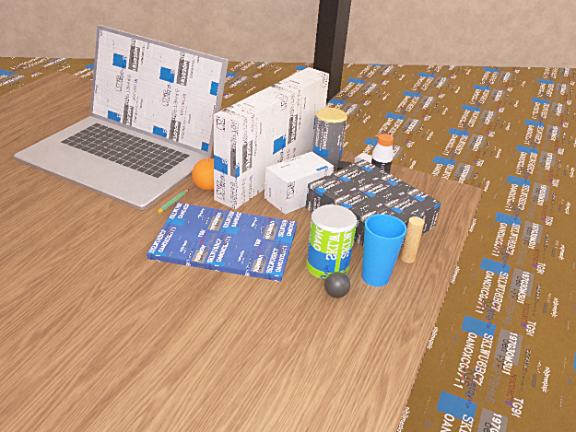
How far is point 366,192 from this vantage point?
1110 mm

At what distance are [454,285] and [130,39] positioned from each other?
55.09 inches

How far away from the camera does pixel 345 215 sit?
0.956m

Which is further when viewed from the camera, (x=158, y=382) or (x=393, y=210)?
(x=393, y=210)

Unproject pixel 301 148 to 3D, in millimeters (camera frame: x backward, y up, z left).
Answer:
(-1272, 146, -30)

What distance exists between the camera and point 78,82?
61.80 inches

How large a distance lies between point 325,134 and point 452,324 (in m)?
1.001

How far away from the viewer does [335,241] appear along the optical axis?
3.067 feet

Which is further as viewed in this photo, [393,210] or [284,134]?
[284,134]

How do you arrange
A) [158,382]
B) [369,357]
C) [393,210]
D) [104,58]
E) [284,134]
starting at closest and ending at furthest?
[158,382] → [369,357] → [393,210] → [284,134] → [104,58]

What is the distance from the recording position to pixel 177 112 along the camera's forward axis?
128.2 centimetres

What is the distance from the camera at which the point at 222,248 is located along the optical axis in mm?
1021

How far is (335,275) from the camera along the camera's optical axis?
93.5cm

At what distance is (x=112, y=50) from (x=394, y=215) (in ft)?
2.427

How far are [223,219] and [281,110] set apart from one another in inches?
9.58

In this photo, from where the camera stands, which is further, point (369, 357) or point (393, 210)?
point (393, 210)

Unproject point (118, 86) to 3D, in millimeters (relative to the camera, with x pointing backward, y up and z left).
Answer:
(-1334, 295, 385)

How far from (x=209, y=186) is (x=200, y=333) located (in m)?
0.371

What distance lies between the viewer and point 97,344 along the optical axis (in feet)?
2.761

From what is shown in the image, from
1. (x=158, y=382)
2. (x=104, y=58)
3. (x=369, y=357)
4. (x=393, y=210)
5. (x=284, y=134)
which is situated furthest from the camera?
(x=104, y=58)

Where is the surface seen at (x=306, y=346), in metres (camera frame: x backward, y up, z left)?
(-0.865, -0.193, -0.027)

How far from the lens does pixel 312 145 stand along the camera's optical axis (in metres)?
1.280

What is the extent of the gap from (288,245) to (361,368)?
282 millimetres
